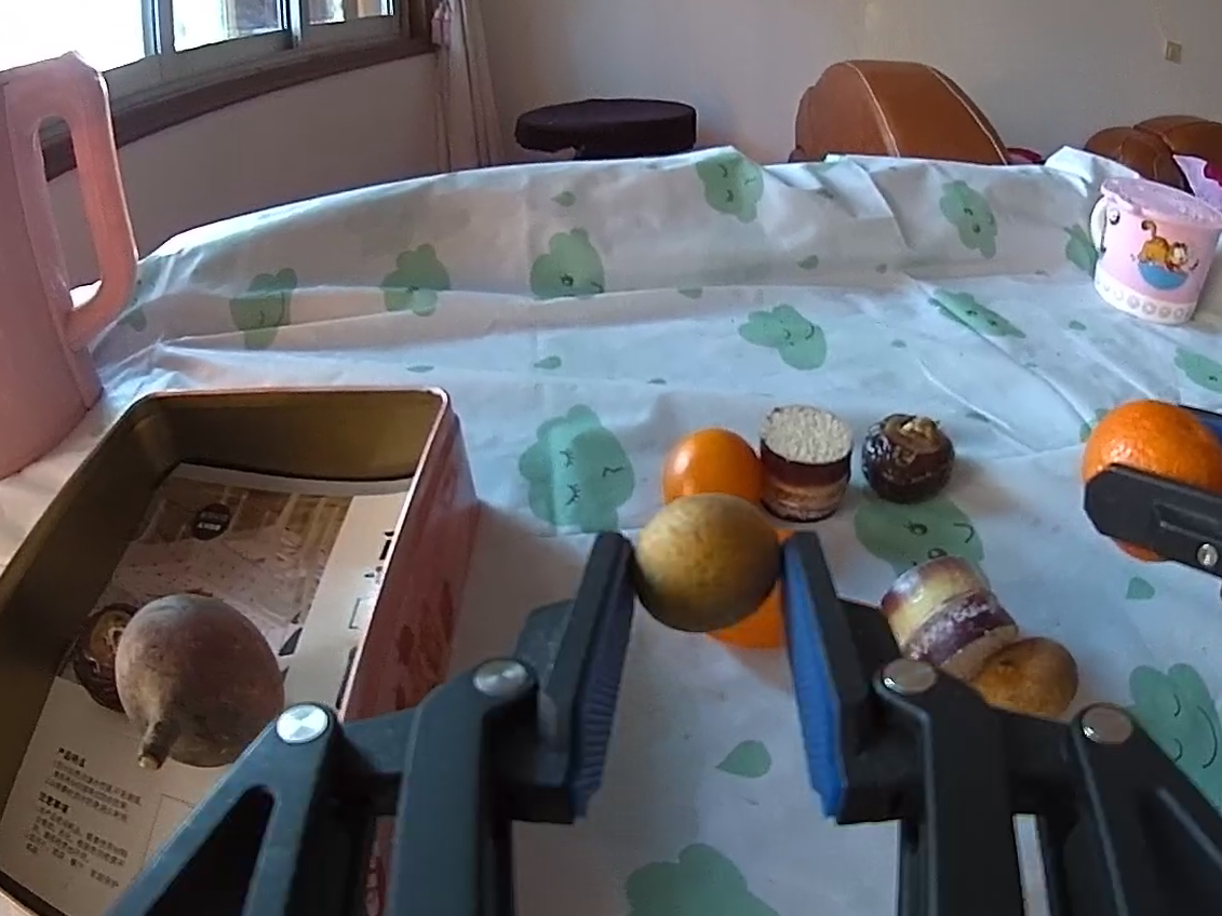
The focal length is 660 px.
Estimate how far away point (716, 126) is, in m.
2.377
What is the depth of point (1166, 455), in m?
0.135
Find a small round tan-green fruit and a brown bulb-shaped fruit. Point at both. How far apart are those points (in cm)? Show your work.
Small round tan-green fruit: at (709, 551), depth ≈ 10.8 cm
Brown bulb-shaped fruit: at (198, 677), depth ≈ 11.0 cm
Offset across the image ≈ 12.7 cm
Depth offset = 11.0 - 10.8 = 0.2 cm
Straight-line distance = √(offset across the image² + depth offset²) = √(12.7² + 0.2²) = 12.7 cm
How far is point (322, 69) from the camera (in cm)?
140.2
